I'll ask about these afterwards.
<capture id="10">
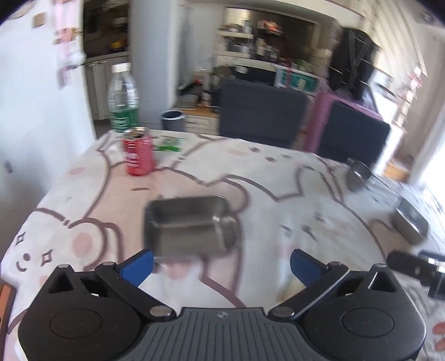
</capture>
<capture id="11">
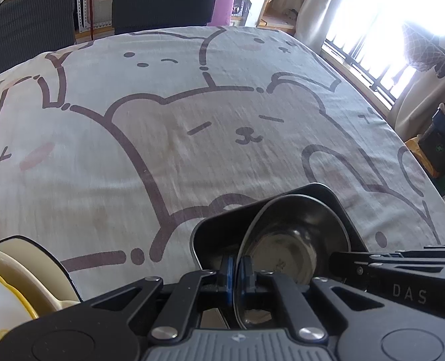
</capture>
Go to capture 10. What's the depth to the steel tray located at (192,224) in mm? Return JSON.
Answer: {"answer_mm": 352}
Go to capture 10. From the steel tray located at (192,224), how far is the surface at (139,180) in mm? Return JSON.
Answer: {"answer_mm": 166}
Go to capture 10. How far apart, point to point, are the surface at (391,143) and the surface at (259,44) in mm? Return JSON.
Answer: {"answer_mm": 1853}
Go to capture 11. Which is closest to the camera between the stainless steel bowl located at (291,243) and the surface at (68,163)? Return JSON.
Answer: {"answer": "stainless steel bowl located at (291,243)"}
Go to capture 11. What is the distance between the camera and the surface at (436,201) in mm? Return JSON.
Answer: {"answer_mm": 324}
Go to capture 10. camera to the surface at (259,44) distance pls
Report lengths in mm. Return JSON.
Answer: {"answer_mm": 1514}
